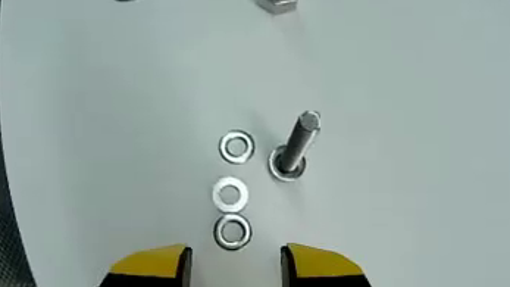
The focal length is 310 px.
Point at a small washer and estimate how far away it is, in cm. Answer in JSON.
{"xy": [227, 220], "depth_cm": 15.4}
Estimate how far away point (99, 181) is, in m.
0.165
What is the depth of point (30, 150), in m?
0.174
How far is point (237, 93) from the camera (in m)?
0.186
